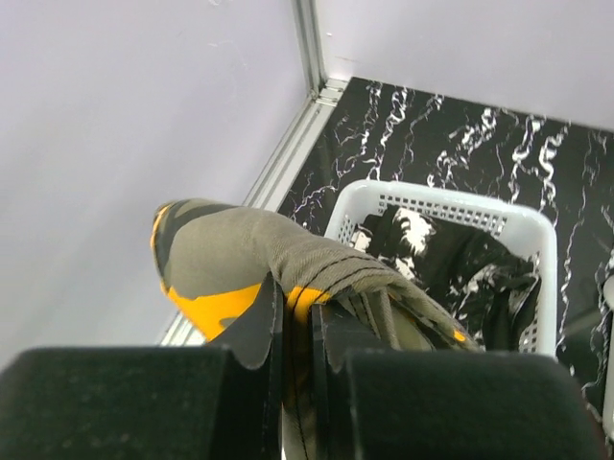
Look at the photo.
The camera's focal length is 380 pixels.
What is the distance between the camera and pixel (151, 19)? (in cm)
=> 39.1 cm
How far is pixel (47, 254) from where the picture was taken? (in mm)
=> 373 mm
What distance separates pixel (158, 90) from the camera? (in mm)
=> 431 mm
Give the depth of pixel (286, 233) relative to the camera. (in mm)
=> 131 mm
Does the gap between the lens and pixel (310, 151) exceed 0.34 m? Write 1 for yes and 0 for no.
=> 1
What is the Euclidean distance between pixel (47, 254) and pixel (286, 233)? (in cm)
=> 35.2 cm
